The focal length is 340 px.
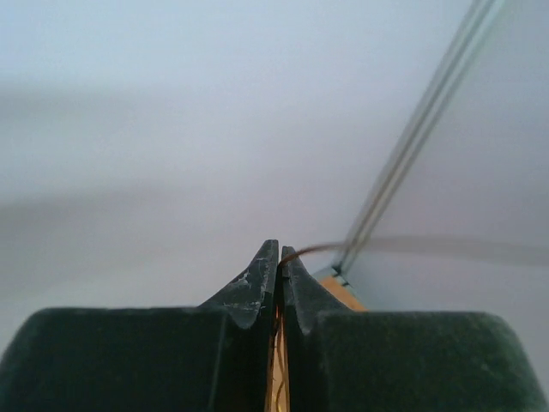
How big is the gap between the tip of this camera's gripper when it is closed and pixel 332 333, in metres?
0.117

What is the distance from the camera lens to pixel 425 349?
0.103 feet

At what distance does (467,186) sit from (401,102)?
0.647 ft

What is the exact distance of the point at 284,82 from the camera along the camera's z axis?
1.182 feet

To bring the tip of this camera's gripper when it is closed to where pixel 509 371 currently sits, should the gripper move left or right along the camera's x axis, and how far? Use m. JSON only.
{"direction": "right", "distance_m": 0.022}

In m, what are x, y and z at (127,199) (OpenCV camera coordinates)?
(-0.146, -0.009, 0.321)

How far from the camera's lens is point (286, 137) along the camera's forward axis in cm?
41.7

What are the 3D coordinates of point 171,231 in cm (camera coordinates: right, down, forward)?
(-12.4, 2.6, 38.6)

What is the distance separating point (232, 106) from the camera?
33.6cm

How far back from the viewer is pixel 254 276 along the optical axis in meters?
0.102

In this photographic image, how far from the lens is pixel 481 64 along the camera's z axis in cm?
54.6

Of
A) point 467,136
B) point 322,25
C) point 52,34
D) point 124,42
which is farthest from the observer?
point 467,136

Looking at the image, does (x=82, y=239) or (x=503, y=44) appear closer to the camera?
(x=82, y=239)

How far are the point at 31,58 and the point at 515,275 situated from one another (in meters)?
0.700

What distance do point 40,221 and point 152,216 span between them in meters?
0.100

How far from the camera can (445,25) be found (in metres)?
0.500

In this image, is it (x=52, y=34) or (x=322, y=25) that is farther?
(x=322, y=25)

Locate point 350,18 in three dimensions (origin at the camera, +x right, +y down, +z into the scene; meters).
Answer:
(0.078, -0.210, 0.365)

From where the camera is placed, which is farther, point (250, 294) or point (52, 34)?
point (52, 34)

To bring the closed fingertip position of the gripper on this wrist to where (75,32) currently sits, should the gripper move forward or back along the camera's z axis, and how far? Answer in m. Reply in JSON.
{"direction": "forward", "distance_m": 0.068}

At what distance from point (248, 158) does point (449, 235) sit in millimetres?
448

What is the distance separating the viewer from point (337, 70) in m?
0.404

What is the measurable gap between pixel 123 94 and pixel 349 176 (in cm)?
41.0

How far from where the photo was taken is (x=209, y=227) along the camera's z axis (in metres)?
0.425

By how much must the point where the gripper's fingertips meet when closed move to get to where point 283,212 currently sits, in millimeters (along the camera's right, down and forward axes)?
(7, -13, 369)

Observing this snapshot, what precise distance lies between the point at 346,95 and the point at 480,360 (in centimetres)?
45.1

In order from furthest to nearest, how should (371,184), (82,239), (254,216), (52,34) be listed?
(371,184) → (254,216) → (82,239) → (52,34)
